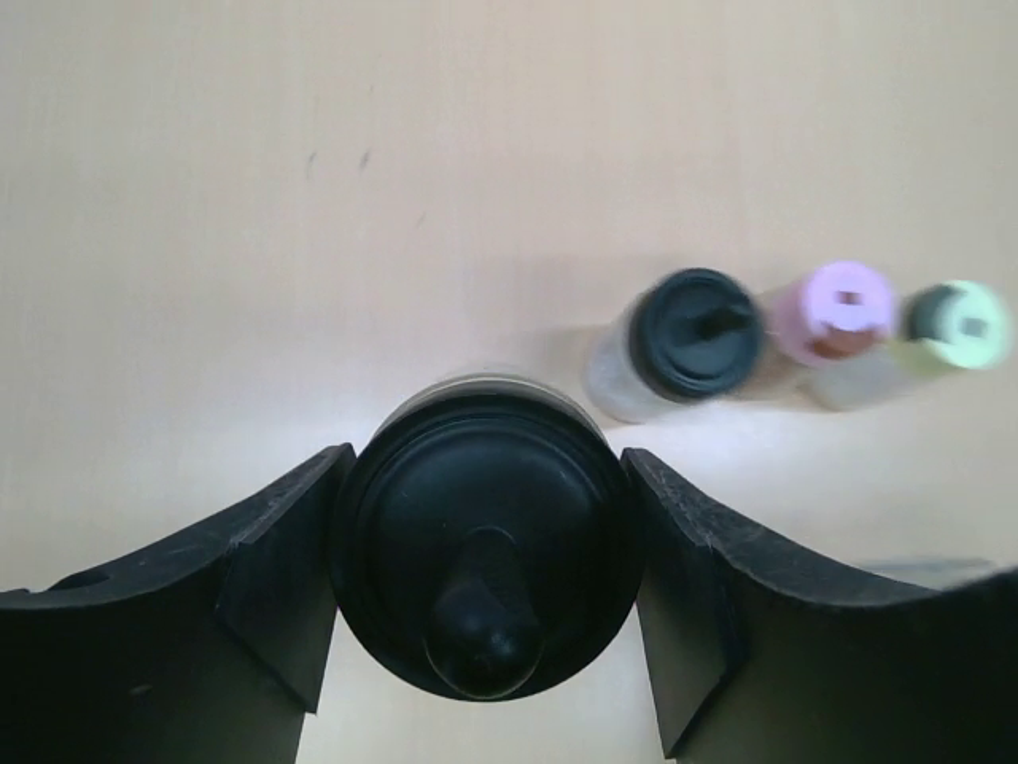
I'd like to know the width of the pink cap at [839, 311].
4.6 centimetres
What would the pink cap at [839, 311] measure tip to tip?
6.7 centimetres
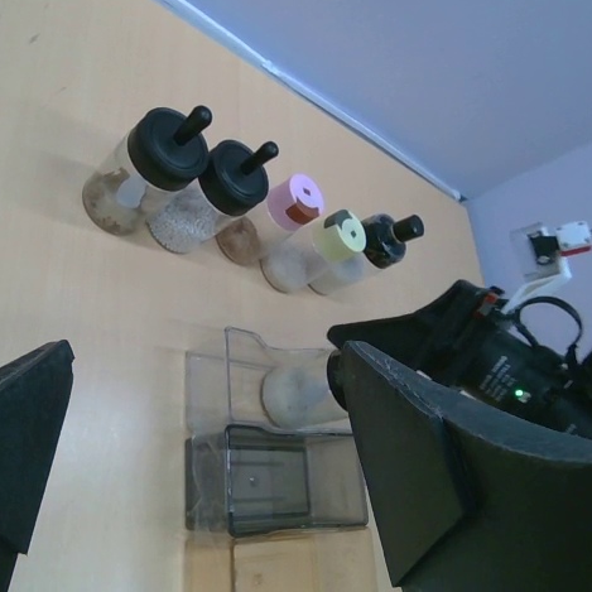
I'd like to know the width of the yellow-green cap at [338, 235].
5.5 centimetres
